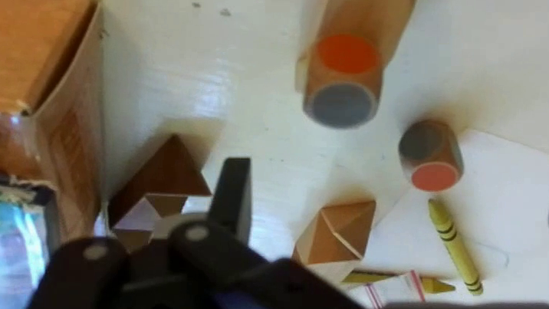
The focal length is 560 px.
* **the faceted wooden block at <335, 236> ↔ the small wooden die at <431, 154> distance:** 66 mm
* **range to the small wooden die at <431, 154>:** 196 mm
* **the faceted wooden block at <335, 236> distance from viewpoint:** 243 mm
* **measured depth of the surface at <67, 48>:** 158 mm
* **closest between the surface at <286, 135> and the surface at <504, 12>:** The surface at <504, 12>
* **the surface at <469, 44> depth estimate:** 176 mm
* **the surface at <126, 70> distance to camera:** 198 mm
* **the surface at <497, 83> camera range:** 188 mm
